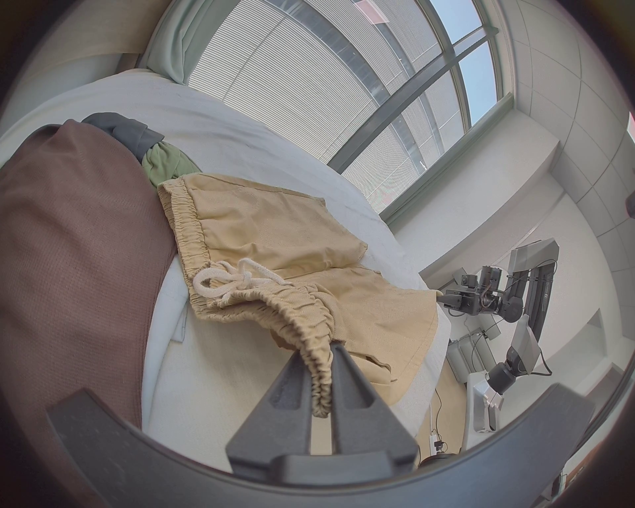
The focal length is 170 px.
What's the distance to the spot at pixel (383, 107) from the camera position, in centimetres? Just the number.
111.2
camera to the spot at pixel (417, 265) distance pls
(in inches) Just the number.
74.8
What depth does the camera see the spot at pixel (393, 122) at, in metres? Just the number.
1.206
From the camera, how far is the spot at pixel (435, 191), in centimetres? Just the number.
179.5
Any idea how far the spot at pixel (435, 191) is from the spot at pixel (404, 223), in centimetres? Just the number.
56.9
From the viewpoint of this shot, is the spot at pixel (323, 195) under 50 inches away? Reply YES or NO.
YES
